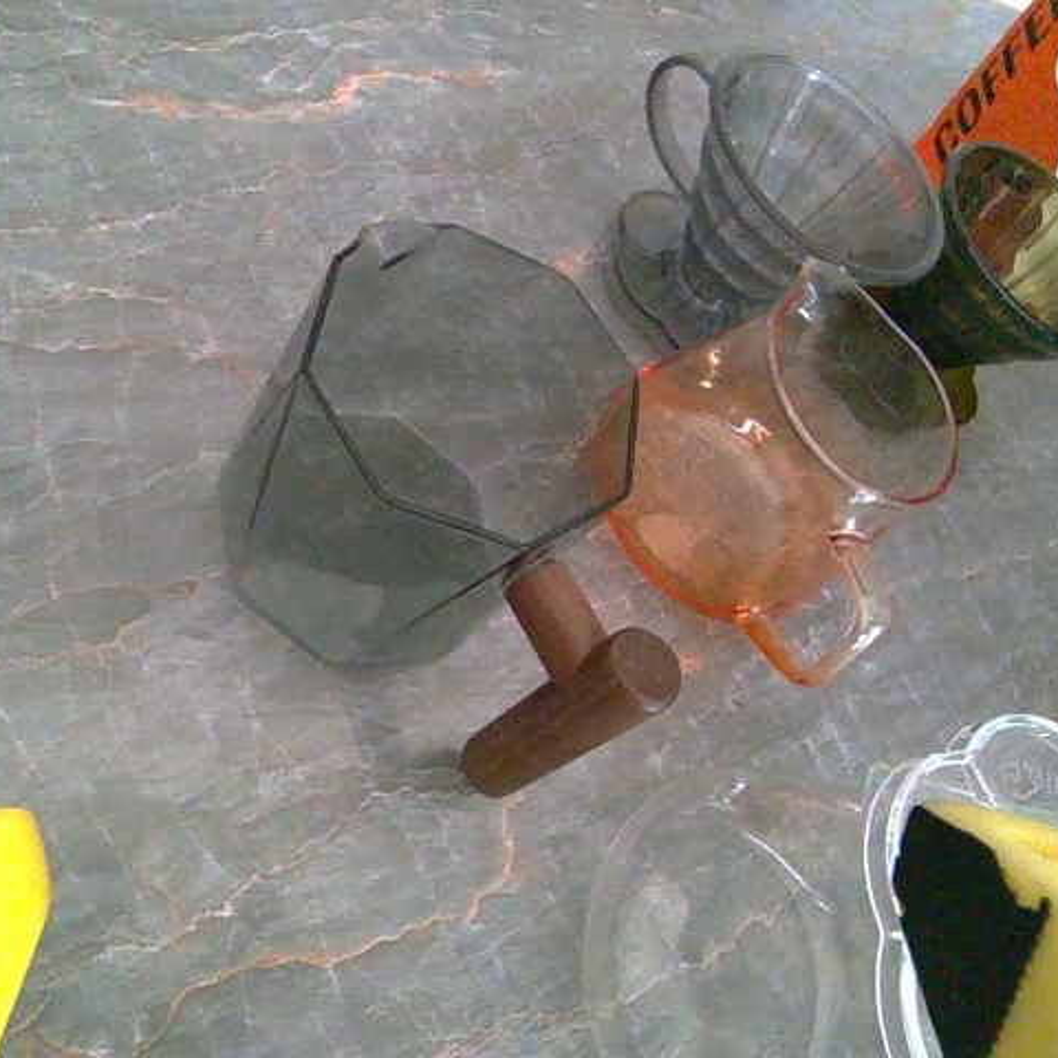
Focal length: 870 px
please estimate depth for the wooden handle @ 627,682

Roughly 181 mm

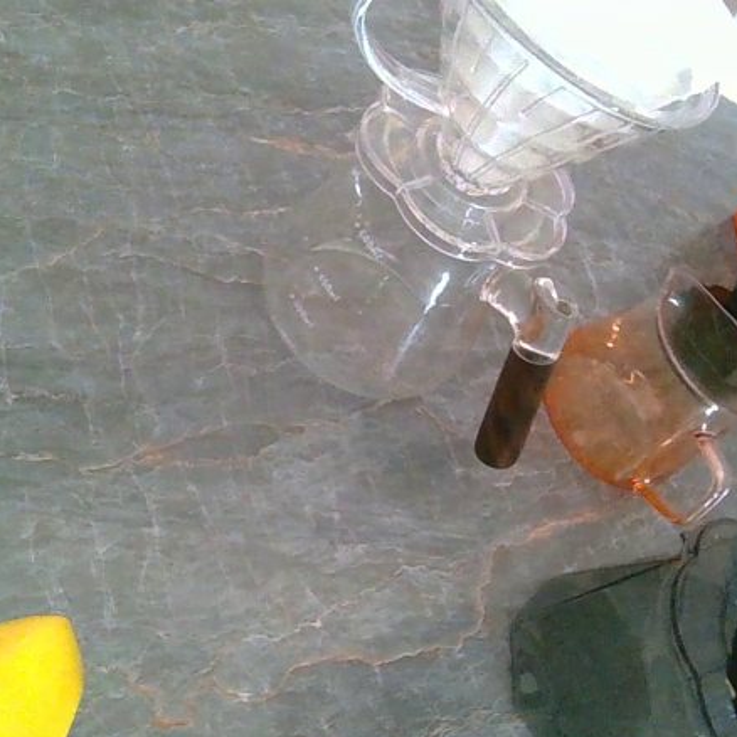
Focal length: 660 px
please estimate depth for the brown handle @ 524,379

Roughly 278 mm

